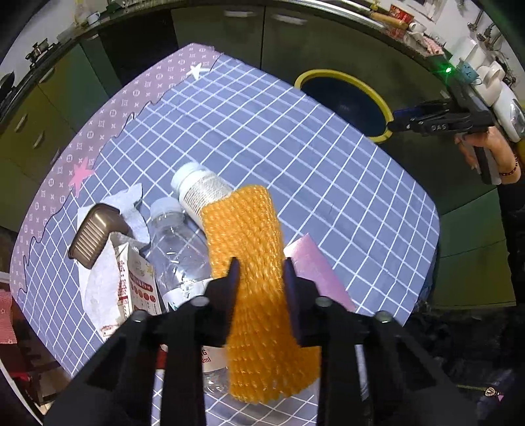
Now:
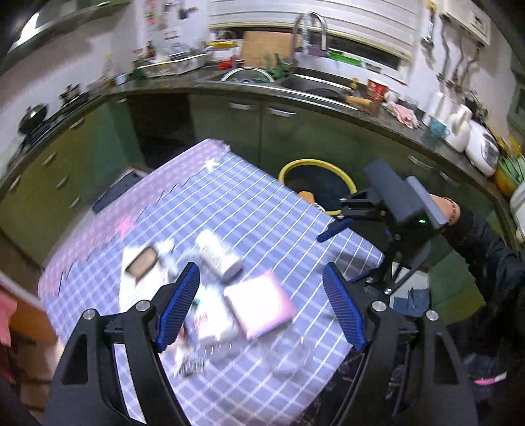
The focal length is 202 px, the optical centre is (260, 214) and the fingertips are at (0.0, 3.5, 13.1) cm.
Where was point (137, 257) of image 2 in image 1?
[82, 226]
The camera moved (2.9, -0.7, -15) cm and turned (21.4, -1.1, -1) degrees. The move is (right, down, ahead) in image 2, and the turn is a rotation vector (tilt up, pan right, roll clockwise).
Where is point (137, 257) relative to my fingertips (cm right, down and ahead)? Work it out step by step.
Match in image 1: (82, 226)
Lens distortion: too large to triangulate
Estimated depth ~ 26.8 cm
Right of the camera ~ -19.1 cm
Down from the camera ~ 6.8 cm
Offset = (right, down, depth) - fingertips = (-19.1, 6.8, 26.8) - (0.0, 3.5, 13.1) = (-19.1, 3.3, 13.7) cm
Between the fingers? no
